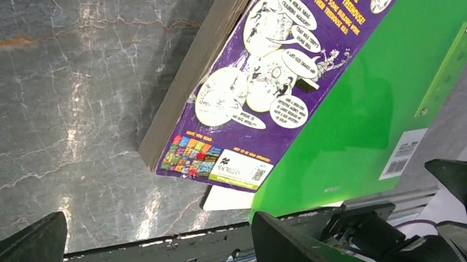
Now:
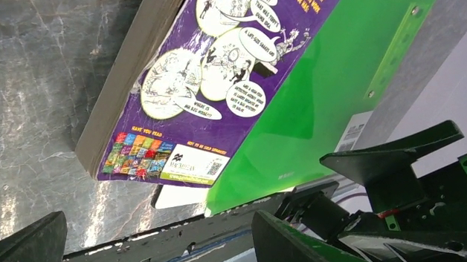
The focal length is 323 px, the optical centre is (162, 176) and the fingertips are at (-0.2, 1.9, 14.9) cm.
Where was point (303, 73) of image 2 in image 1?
[345, 89]
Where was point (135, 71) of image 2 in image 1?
[191, 84]
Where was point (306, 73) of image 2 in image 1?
[349, 89]
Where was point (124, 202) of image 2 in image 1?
[176, 201]
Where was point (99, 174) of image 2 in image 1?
[157, 170]
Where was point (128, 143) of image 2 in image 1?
[182, 145]
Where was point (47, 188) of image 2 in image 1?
[114, 182]
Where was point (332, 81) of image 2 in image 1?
[378, 97]
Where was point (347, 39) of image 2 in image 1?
[393, 58]
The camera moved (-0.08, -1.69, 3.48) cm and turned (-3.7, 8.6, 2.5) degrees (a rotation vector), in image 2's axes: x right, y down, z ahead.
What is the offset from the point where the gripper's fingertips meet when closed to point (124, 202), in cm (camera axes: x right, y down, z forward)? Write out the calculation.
Match in image 1: (176, 201)
Lens distortion: small
With the camera's turn undone = (176, 201) rotated by (3.7, -8.6, -2.5) degrees = (128, 181)
Disparity in y = 181 - 202 = -21 px
Pixels from centre = 181 - 176 = 5 px
Depth = (focal length × move down - pixels from centre × move ahead) / disparity = (323 × (-1.69) - 5 × 3.48) / (-21) = (-545.87 - 17.4) / (-21) = -563.27 / (-21) = 26.8 cm
Right of the camera = (x - centre x) × depth / focal length = (124 - 162) × 26.8 / 323 = -3.2 cm
Down from the camera = (y - centre y) × depth / focal length = (202 - 176) × 26.8 / 323 = 2.2 cm
Offset = (right, down, depth) - fingertips = (-3.2, 2.2, 26.8) - (-0.2, 1.9, 14.9) = (-3.0, 0.3, 11.9) cm
Between the fingers? no
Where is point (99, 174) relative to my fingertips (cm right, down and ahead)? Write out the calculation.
Match in image 1: (157, 170)
Lens distortion: small
With the camera's turn undone = (157, 170) rotated by (3.7, -8.6, -2.5) degrees = (107, 150)
Disparity in y = 150 - 174 = -24 px
Pixels from centre = 150 - 176 = -26 px
Depth = (focal length × move down - pixels from centre × move ahead) / disparity = (323 × (-1.69) - (-26) × 3.48) / (-24) = (-545.87 - (-90.48)) / (-24) = -455.39 / (-24) = 19.0 cm
Right of the camera = (x - centre x) × depth / focal length = (99 - 162) × 19.0 / 323 = -3.7 cm
Down from the camera = (y - centre y) × depth / focal length = (174 - 176) × 19.0 / 323 = -0.1 cm
Offset = (right, down, depth) - fingertips = (-3.7, -0.1, 19.0) - (-0.2, 1.9, 14.9) = (-3.5, -2.0, 4.1) cm
Between the fingers? no
